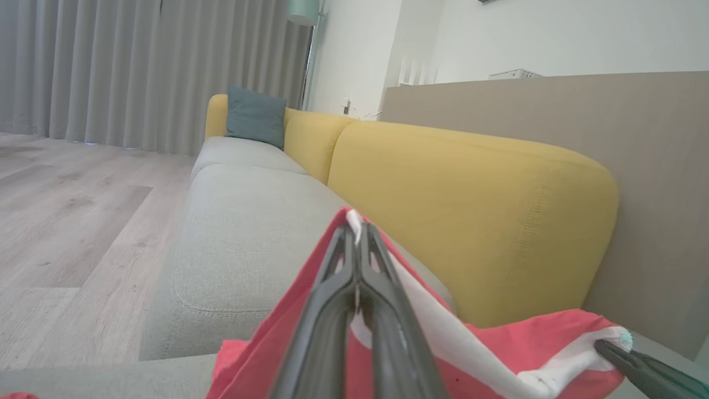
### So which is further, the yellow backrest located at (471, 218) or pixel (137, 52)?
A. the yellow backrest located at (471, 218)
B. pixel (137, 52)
B.

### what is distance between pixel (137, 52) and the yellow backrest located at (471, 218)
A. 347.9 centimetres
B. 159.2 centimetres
A.

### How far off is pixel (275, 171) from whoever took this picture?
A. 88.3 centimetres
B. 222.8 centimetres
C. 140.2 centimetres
C.

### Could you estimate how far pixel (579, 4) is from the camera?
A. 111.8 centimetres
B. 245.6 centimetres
A.

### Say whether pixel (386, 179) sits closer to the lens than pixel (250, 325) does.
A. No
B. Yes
A.

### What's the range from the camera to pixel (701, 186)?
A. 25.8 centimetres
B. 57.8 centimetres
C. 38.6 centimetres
B.

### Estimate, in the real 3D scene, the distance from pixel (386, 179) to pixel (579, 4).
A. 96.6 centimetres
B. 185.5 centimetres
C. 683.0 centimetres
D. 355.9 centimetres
A.

